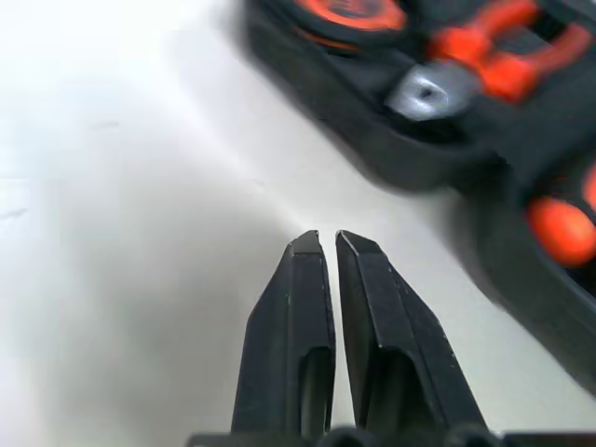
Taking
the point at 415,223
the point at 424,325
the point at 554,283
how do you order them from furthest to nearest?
the point at 415,223, the point at 554,283, the point at 424,325

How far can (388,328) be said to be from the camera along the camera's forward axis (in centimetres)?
6.2

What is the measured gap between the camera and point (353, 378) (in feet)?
0.238

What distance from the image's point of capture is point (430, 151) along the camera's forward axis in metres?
0.124

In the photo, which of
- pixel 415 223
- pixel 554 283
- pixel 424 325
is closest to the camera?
pixel 424 325

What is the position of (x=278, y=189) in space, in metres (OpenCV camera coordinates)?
(-0.007, -0.014, 0.137)

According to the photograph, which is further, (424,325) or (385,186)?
(385,186)

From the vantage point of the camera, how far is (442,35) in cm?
15.9

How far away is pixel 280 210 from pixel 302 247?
2.06 inches

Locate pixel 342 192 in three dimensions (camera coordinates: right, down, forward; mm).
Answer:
(17, -13, 140)

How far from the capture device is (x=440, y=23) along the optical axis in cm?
16.5

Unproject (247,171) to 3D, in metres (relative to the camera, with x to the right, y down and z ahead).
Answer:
(-0.019, -0.020, 0.138)

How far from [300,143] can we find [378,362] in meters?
0.105

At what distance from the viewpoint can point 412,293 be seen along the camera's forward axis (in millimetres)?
70

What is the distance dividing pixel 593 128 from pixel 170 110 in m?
0.169

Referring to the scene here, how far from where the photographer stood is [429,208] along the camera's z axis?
5.63 inches

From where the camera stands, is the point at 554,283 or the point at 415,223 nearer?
the point at 554,283

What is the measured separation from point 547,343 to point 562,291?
0.079 feet

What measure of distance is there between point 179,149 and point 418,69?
0.098 meters

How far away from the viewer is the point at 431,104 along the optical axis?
13.3cm

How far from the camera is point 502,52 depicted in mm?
162

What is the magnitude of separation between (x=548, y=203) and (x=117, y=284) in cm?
14.2
